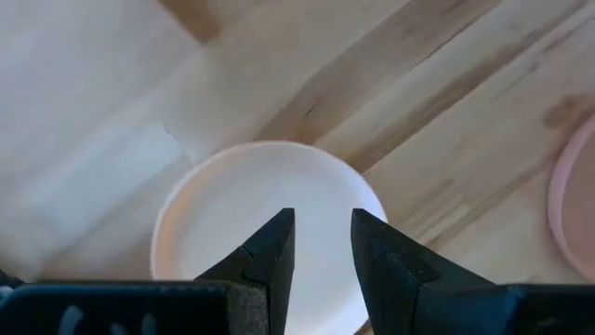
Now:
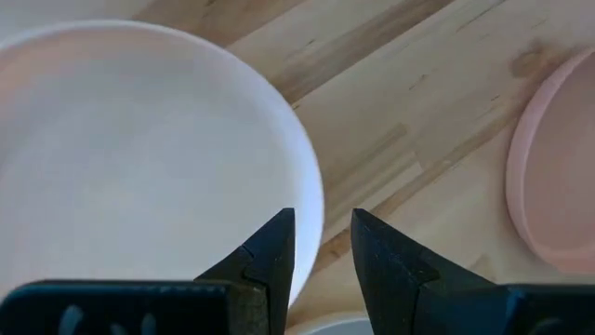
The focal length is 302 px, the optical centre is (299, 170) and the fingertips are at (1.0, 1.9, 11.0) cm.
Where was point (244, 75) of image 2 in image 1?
[325, 161]
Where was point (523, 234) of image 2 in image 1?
[567, 255]
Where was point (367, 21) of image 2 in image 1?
[417, 106]
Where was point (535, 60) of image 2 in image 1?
[567, 113]
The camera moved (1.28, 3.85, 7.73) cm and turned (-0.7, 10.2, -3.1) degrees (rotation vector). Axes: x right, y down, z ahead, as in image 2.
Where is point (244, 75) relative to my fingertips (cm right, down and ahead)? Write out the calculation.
Same point in image 1: (325, 161)
Lens distortion: small
Corrected for the turn = (325, 161) rotated by (0.7, -10.2, 3.1) degrees = (272, 157)
Shift in y = 157 - 75 = 82 px
Pixels from centre = 157 - 170 = -13 px
Depth = (focal length * move down - pixels from centre * move ahead) / shift = (302 * 3.85 - (-13) * 7.73) / 82 = (1162.7 - (-100.49)) / 82 = 1263.19 / 82 = 15.4 cm
Right of the camera = (x - centre x) * depth / focal length = (244 - 299) * 15.4 / 302 = -2.8 cm
Down from the camera = (y - centre y) * depth / focal length = (75 - 170) * 15.4 / 302 = -4.8 cm
Offset = (right, down, depth) - fingertips = (-2.8, -4.8, 15.4) - (1.0, 1.9, 11.0) = (-3.8, -6.7, 4.4) cm
Between the fingers? no
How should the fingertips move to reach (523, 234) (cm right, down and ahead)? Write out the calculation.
Same point in image 1: (567, 255)
Lens distortion: small
Corrected for the turn = (567, 255) rotated by (0.7, -10.2, 3.1) degrees = (479, 252)
Shift in x = 479 - 523 = -44 px
Pixels from centre = 479 - 299 = 180 px
Depth = (focal length * move right - pixels from centre * move ahead) / shift = (302 * 1.28 - 180 * 7.73) / (-44) = (386.56 - 1391.4) / (-44) = -1004.84 / (-44) = 22.8 cm
Right of the camera ~ 17.2 cm
Down from the camera ~ 4.9 cm
Offset = (right, down, depth) - fingertips = (17.2, 4.9, 22.8) - (1.0, 1.9, 11.0) = (16.2, 3.0, 11.8) cm
Between the fingers? no
